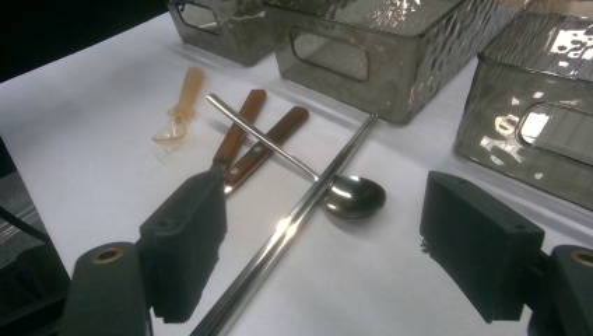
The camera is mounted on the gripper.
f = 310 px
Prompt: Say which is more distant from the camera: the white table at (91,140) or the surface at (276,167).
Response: the white table at (91,140)

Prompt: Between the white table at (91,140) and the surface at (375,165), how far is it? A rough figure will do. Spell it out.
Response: eleven inches

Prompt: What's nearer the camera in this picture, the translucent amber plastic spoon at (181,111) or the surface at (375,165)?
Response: the surface at (375,165)

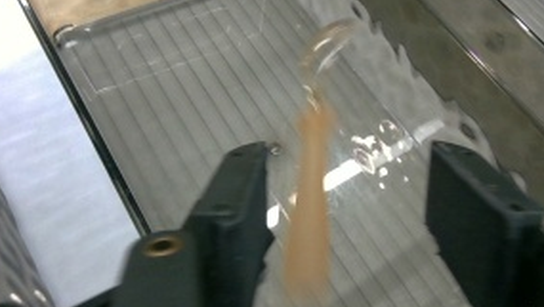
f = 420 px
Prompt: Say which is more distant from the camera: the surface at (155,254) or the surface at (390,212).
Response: the surface at (390,212)

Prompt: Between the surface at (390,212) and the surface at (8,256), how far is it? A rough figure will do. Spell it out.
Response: seven inches

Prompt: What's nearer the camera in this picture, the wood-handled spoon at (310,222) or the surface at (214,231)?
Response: the surface at (214,231)

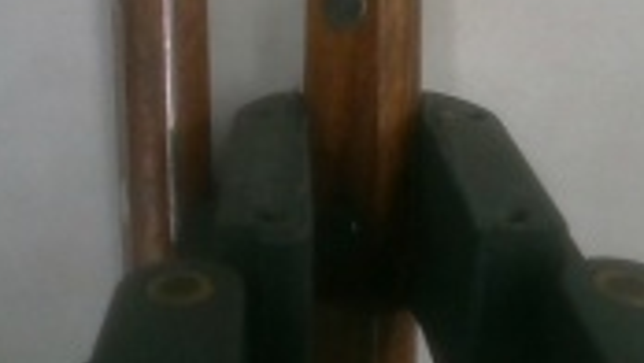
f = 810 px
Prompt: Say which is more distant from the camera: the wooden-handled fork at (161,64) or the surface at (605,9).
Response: the surface at (605,9)

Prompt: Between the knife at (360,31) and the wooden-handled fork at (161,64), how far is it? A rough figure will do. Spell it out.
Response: one inch

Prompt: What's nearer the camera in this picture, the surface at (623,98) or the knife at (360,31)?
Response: the knife at (360,31)

